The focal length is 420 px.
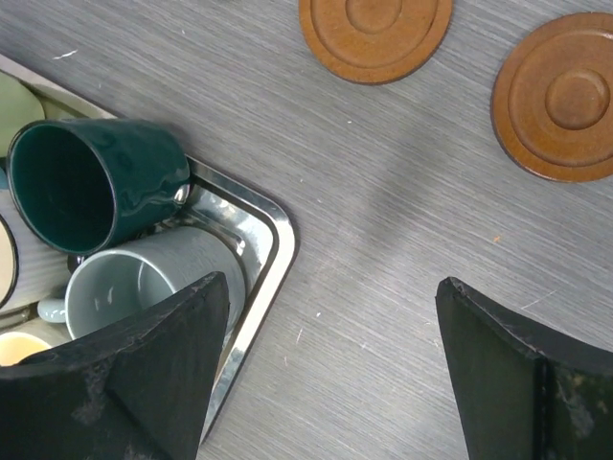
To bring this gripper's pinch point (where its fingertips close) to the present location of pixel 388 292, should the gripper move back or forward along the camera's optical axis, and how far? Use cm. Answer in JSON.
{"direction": "forward", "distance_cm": 16.9}

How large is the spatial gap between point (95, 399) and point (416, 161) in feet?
0.89

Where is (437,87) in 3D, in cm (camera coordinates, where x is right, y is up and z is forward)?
(9.4, 10.2, 29.2)

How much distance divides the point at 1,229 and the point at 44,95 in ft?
0.48

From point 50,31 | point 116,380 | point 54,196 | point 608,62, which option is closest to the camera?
point 116,380

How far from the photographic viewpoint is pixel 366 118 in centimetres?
30.8

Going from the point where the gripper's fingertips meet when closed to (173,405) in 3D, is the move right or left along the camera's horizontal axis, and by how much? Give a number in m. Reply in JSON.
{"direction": "left", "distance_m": 0.042}

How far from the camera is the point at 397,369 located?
323mm

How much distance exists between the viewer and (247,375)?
35.9 centimetres

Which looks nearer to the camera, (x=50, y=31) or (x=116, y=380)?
(x=116, y=380)

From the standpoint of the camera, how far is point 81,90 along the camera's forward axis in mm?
371

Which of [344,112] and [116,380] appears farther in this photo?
[344,112]

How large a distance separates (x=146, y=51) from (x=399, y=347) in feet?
1.04

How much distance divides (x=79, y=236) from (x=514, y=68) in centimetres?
32.4

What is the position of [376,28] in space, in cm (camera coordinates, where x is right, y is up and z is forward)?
(5.0, 14.2, 29.0)

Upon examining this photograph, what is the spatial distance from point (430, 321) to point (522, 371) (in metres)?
0.24

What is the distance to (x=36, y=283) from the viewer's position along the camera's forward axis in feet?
1.00

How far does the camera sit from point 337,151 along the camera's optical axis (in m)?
0.32

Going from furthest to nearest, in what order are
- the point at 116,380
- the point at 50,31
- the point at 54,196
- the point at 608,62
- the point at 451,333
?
the point at 50,31, the point at 54,196, the point at 608,62, the point at 451,333, the point at 116,380

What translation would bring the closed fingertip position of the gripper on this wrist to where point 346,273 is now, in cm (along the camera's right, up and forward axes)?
(2.3, -1.4, 17.7)

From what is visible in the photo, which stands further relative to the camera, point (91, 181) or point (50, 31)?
point (50, 31)

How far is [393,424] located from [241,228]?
0.659 ft

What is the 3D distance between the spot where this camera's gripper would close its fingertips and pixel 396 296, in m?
0.18

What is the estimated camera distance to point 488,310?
102mm

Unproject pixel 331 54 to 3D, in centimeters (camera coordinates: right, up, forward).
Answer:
(1.9, 12.8, 30.1)

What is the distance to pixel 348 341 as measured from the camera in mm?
331

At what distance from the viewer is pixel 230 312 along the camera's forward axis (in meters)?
0.33
